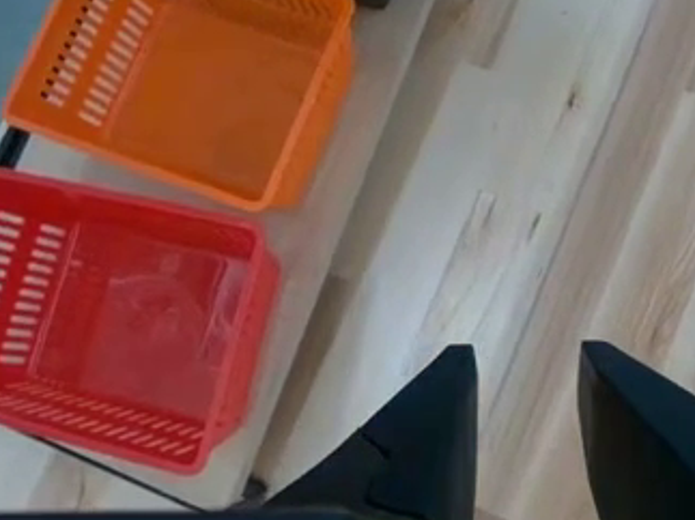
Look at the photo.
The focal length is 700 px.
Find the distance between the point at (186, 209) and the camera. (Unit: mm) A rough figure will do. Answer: I'd estimate 356 mm.
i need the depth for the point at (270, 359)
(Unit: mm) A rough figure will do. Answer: I'd estimate 380 mm.
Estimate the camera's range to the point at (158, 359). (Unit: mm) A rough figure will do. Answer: Roughly 402 mm from the viewpoint.
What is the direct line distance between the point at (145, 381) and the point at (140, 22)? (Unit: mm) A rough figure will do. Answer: About 202 mm, straight-line.
